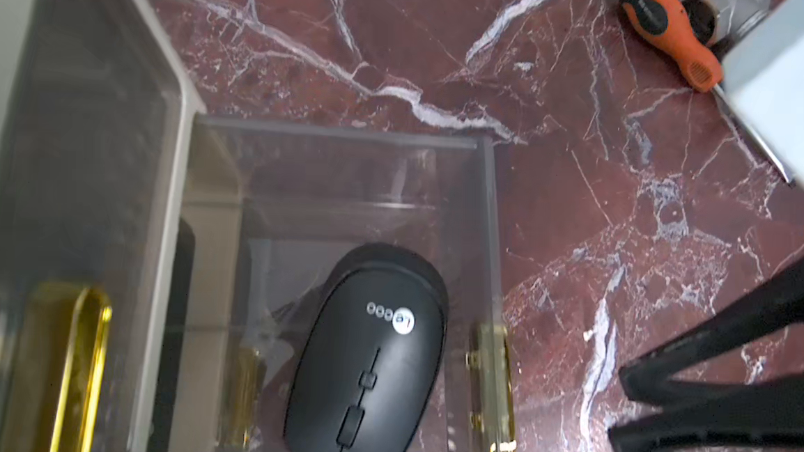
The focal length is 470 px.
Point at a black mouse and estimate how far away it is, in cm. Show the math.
Location: (368, 365)
Edges: (305, 344), (432, 386)
Size in the image = sqrt((432 - 305)^2 + (386 - 344)^2) = 134 px
Physical size ≈ 5.5 cm
Distance = focal length * physical size / size in the image = 470 * 5.5 / 134 = 19.3 cm
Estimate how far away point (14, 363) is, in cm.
8.6
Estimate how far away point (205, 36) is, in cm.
32.9
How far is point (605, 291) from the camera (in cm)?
33.4
